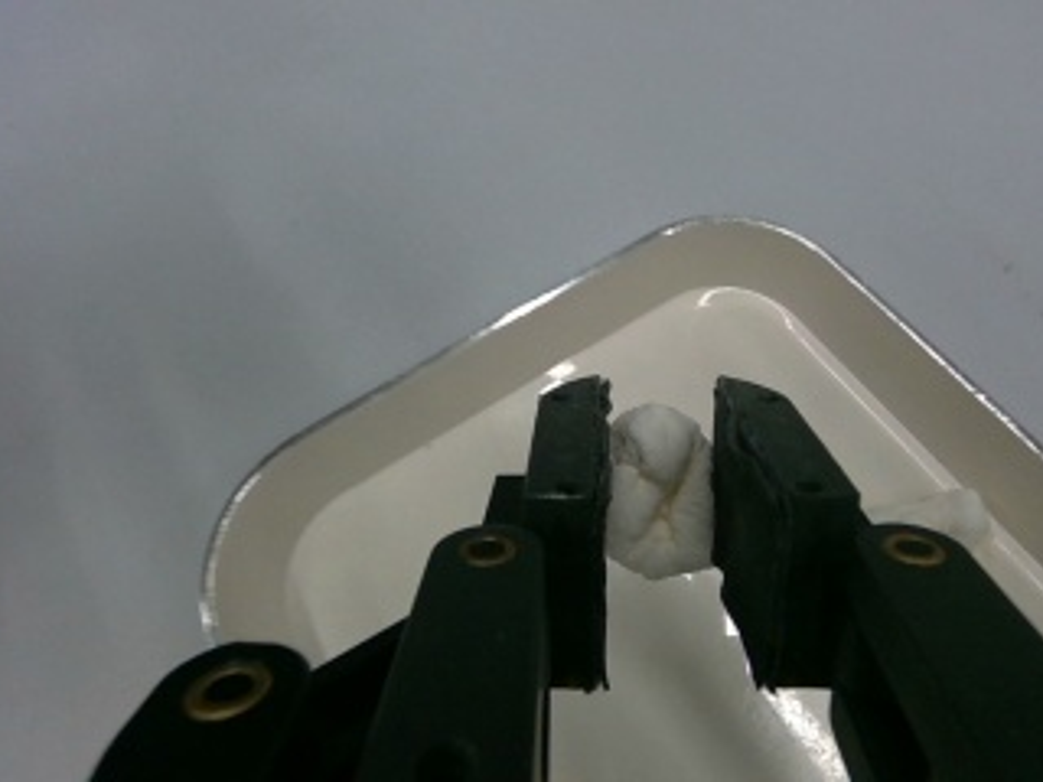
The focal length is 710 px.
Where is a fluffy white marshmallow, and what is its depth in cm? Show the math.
Pixel: (660, 526)
Endpoints: (660, 405), (660, 578)
Size in pixels = 578 - 405 = 173 px
Physical size ≈ 2.3 cm
Distance from the camera = focal length · physical size / size in pixels = 710 · 2.3 / 173 = 9.4 cm
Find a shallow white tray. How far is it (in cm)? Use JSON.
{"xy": [721, 301], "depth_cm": 17.8}
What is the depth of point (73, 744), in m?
0.142
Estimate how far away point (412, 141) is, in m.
0.222
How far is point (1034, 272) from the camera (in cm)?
17.6
